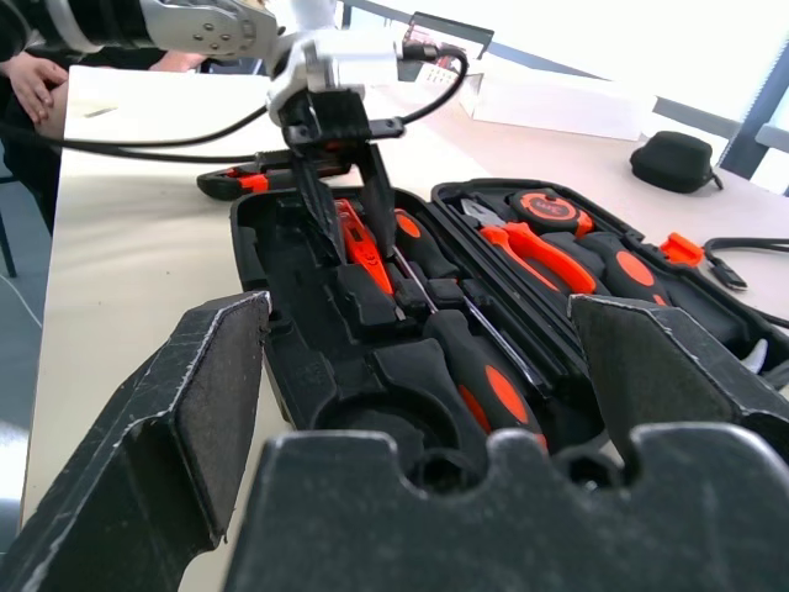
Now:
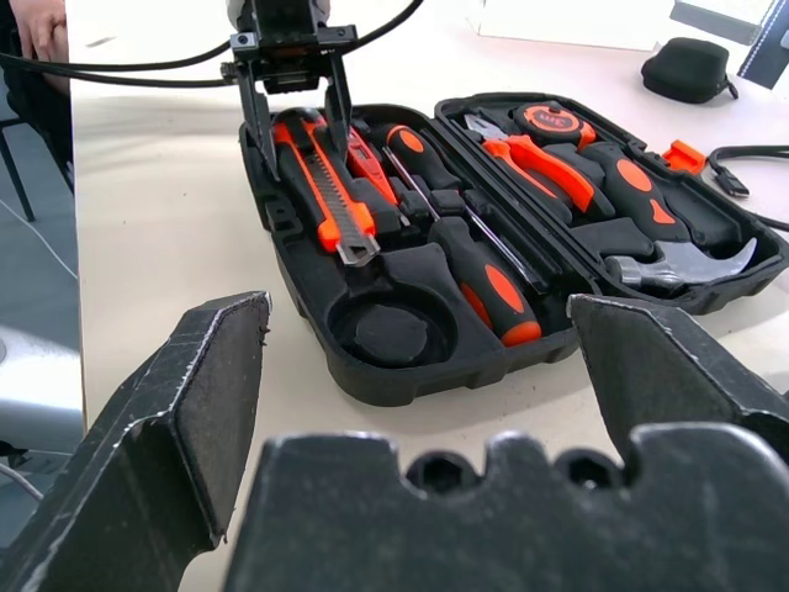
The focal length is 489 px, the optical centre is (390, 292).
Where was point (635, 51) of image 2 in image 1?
[622, 140]
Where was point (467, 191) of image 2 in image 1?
[466, 281]
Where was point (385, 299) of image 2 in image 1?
[378, 403]
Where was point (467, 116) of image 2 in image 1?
[464, 201]
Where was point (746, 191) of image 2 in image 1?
[743, 284]
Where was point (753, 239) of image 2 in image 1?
[763, 341]
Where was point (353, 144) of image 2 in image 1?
[348, 227]
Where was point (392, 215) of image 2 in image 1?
[387, 305]
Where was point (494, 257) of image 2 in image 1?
[495, 355]
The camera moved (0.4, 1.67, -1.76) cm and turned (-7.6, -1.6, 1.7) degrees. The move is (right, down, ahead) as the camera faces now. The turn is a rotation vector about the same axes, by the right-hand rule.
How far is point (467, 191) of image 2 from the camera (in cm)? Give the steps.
In image 1: (466, 281)
Lens distortion: small
Corrected for the turn = (466, 281) rotated by (7.6, 1.6, -1.7) degrees = (480, 213)
Parallax in y = 213 - 191 = 22 px
Pixels from centre = 213 - 292 = -79 px
Depth = (focal length * move down - pixels from centre * move ahead) / parallax = (489 * 1.67 - (-79) * (-1.76)) / 22 = (816.63 - 139.04) / 22 = 677.59 / 22 = 30.8 cm
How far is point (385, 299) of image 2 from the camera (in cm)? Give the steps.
In image 1: (378, 403)
Lens distortion: small
Corrected for the turn = (378, 403) rotated by (7.6, 1.6, -1.7) degrees = (394, 336)
Parallax in y = 336 - 299 = 37 px
Pixels from centre = 336 - 292 = 44 px
Depth = (focal length * move down - pixels from centre * move ahead) / parallax = (489 * 1.67 - 44 * (-1.76)) / 37 = (816.63 - (-77.44)) / 37 = 894.07 / 37 = 24.2 cm
